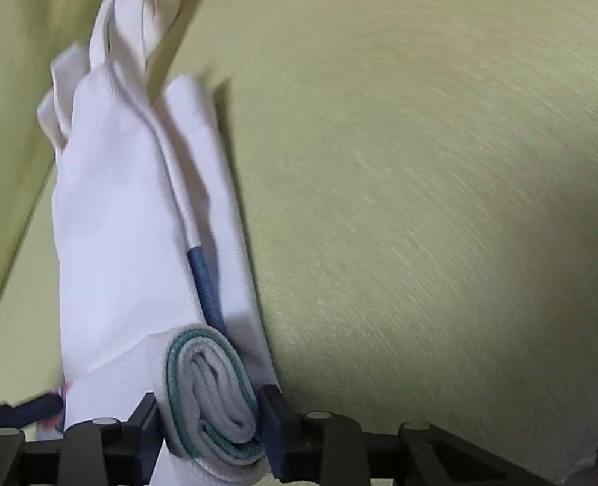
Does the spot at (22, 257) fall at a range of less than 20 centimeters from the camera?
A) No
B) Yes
A
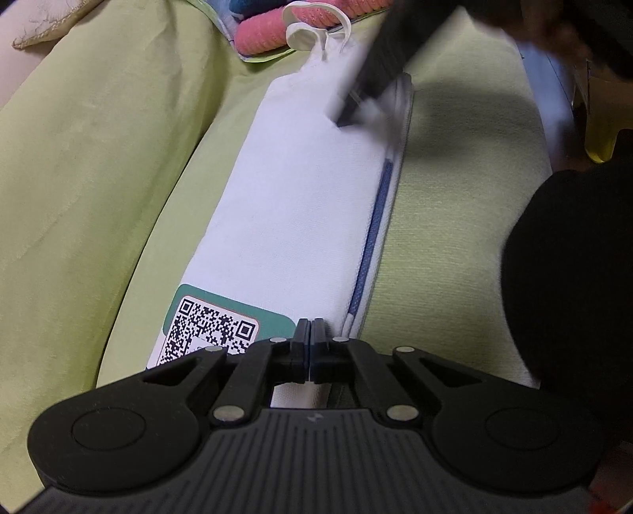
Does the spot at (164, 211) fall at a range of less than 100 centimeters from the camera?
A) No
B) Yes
B
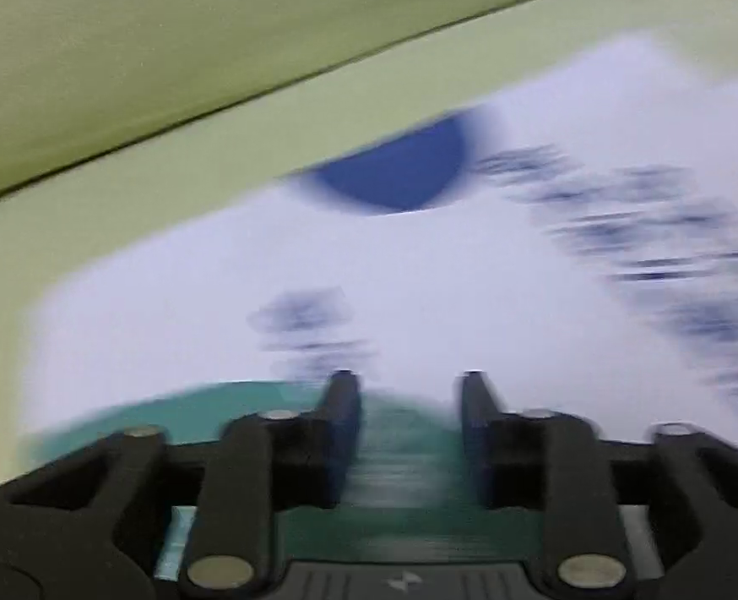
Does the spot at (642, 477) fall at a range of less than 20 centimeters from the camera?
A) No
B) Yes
B
